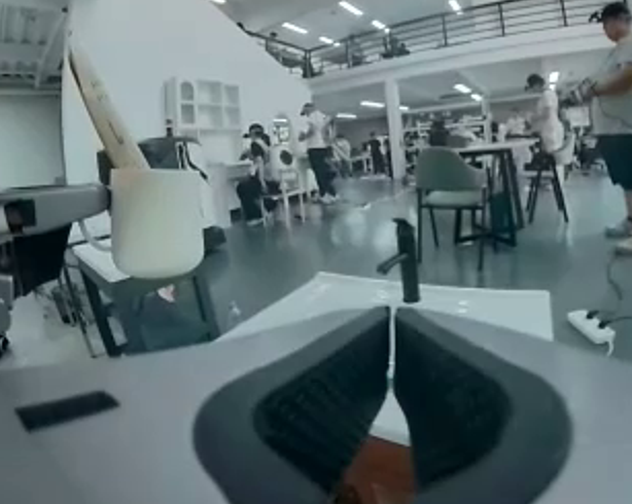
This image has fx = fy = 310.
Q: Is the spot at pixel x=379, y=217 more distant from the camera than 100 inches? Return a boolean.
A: true
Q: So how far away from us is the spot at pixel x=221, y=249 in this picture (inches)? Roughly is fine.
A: 121 inches
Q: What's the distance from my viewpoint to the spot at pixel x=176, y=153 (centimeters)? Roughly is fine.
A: 255 centimeters
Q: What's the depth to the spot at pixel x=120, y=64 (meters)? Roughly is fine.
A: 2.88 meters
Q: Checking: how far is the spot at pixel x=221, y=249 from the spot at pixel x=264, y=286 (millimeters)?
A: 1084 millimeters
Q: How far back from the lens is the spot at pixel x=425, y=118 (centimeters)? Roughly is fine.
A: 644 centimeters
